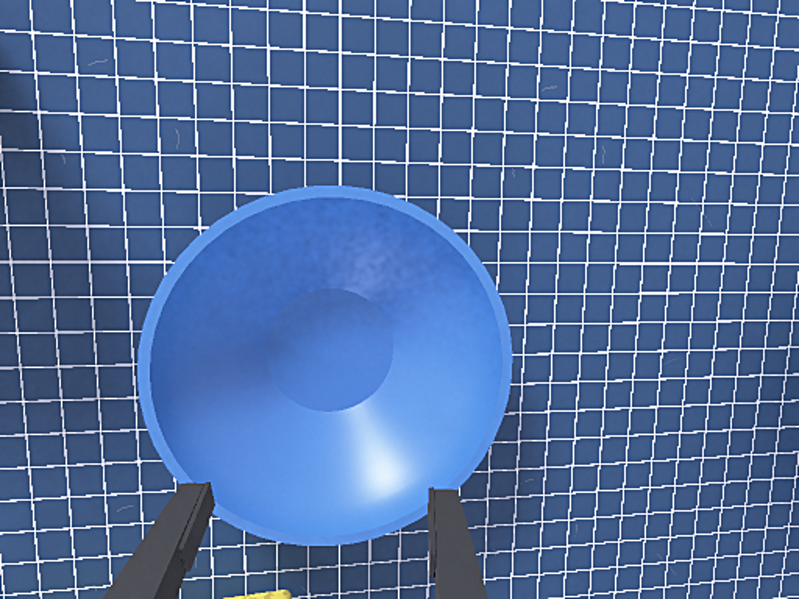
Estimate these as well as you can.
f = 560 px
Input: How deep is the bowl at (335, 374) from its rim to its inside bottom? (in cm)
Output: 3
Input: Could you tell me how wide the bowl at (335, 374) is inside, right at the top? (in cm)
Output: 13
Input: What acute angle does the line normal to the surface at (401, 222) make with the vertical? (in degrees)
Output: 58
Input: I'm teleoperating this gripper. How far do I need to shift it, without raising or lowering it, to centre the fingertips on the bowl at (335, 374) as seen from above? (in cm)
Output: 1
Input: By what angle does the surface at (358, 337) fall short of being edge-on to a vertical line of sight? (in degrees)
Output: 90
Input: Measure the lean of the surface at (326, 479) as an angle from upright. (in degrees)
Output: 48
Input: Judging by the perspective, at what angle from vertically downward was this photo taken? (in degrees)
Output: 13
